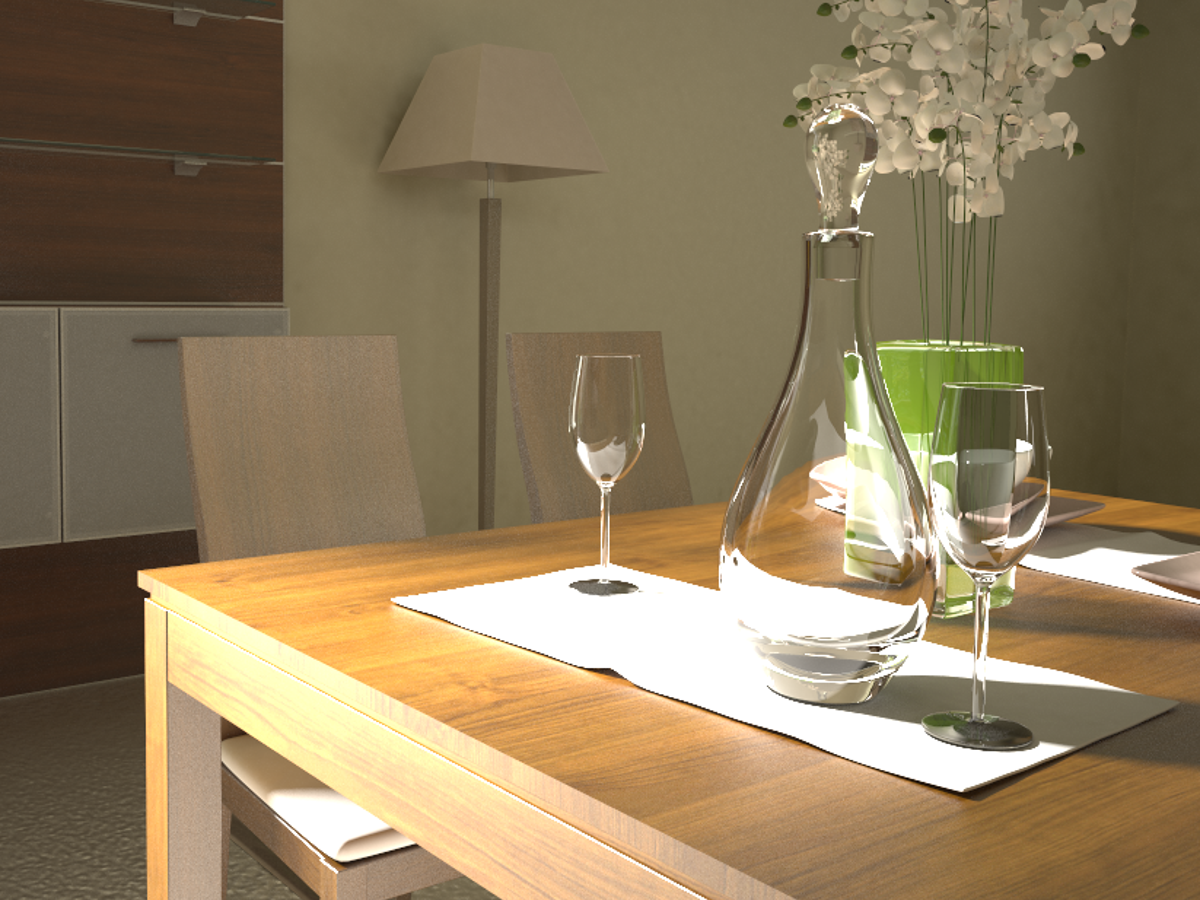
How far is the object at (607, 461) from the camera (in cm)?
127.3
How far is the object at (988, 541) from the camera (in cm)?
85.5
